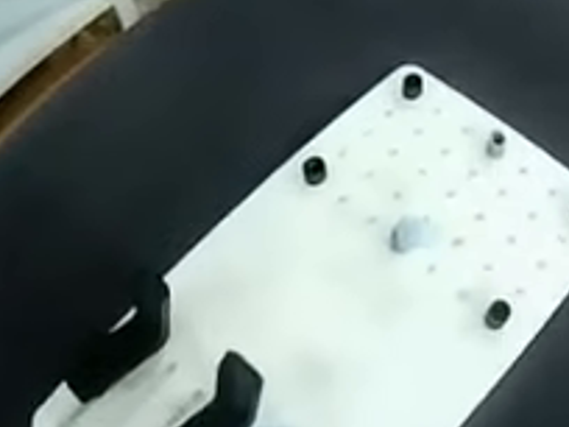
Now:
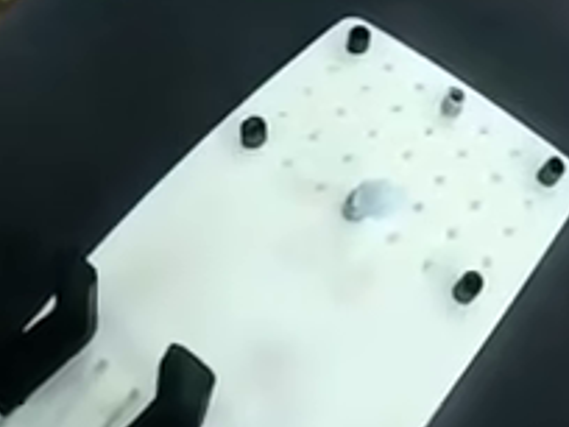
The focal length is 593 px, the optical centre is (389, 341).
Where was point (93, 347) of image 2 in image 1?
[166, 351]
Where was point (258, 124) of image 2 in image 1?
[318, 163]
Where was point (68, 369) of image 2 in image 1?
[143, 369]
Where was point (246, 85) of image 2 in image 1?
[310, 127]
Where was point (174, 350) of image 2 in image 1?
[229, 356]
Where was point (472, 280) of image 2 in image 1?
[502, 309]
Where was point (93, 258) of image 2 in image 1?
[168, 277]
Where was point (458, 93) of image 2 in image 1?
[501, 136]
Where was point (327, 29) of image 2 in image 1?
[385, 76]
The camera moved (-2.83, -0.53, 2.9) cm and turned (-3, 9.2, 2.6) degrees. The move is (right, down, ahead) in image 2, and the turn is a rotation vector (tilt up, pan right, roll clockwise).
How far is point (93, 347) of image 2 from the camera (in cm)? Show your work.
In image 1: (166, 351)
Lens distortion: too large to triangulate
Depth by eye ≈ 22.2 cm
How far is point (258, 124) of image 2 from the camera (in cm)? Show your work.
In image 1: (318, 163)
Lens distortion: too large to triangulate
Depth by eye ≈ 24.9 cm
